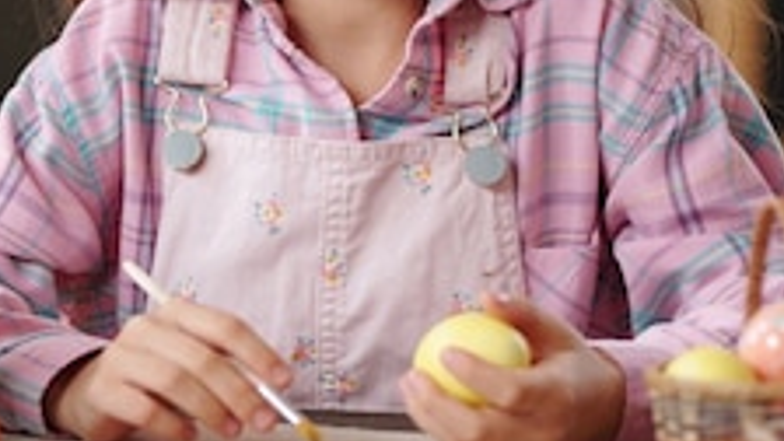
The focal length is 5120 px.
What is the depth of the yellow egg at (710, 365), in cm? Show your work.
Edges: (663, 368), (753, 370)
True size ~ 3.5 cm
Apparent size = sqrt((753 - 663)**2 + (370 - 368)**2) = 90 px
Depth = focal length * true size / apparent size = 5120 * 3.5 / 90 = 199.1 cm
